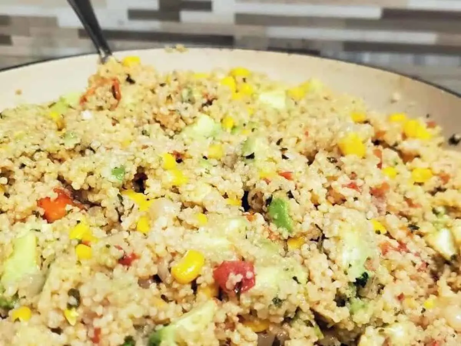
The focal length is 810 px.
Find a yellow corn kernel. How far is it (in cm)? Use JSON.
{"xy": [188, 267], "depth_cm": 27.4}
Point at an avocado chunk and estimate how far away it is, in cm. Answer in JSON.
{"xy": [202, 127], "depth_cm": 34.1}
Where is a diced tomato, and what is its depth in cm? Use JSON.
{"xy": [235, 270], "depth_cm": 27.3}
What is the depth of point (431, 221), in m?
0.316
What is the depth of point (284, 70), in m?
0.387
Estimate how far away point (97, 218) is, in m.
0.300
